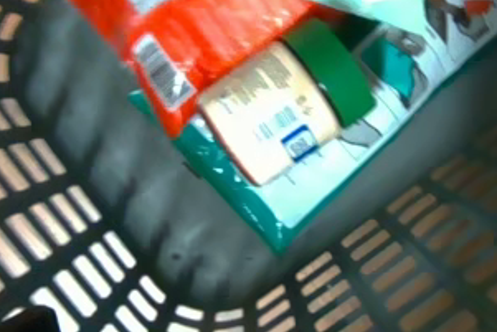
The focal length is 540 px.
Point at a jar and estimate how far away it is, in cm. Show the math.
Position in the image: (278, 108)
Opposite edges: (224, 146), (352, 56)
Size in pixels = sqrt((352 - 224)^2 + (146 - 56)^2) = 156 px
Physical size: about 8.3 cm
Depth = focal length * physical size / size in pixels = 540 * 8.3 / 156 = 28.7 cm
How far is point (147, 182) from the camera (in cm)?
35.2
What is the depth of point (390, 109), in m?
0.350
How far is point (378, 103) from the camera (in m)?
0.348
